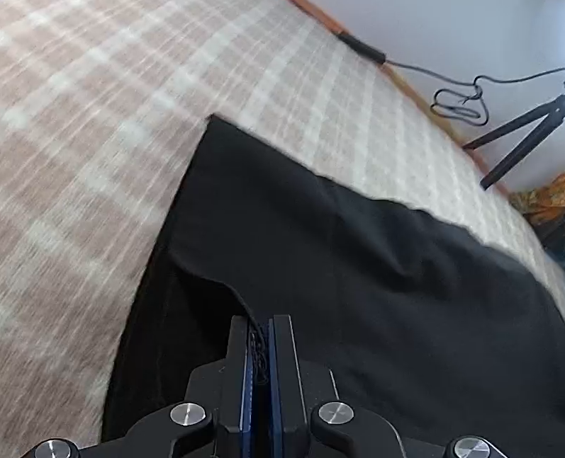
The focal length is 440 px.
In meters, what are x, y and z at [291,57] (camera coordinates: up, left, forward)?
(0.162, -0.010, 0.392)

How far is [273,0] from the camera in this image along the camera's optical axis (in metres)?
0.469

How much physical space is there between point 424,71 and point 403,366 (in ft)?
1.666

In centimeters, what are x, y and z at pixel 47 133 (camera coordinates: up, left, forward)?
(4.4, 10.9, 17.8)

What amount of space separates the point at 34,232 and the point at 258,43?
0.284 m

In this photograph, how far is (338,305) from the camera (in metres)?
0.209

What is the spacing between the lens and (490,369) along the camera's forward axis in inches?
9.60

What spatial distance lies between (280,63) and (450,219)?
223 mm

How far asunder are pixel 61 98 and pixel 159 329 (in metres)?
0.129

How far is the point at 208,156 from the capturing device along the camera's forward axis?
226mm

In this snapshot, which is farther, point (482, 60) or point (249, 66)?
point (482, 60)

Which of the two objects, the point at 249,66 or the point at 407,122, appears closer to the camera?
the point at 249,66

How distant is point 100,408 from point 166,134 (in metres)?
0.149

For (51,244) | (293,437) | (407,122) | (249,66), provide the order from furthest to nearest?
(407,122)
(249,66)
(51,244)
(293,437)

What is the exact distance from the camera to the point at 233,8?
1.254ft

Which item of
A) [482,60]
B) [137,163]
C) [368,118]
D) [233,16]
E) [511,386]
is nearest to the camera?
[137,163]

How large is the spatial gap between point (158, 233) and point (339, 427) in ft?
0.452

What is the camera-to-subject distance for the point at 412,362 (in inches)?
8.34

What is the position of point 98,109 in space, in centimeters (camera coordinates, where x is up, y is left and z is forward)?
(6.2, 9.5, 20.7)

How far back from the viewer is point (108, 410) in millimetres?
133

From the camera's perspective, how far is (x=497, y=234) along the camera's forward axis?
19.80 inches

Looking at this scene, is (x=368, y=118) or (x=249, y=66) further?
(x=368, y=118)

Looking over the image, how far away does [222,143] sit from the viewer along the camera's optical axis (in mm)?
238
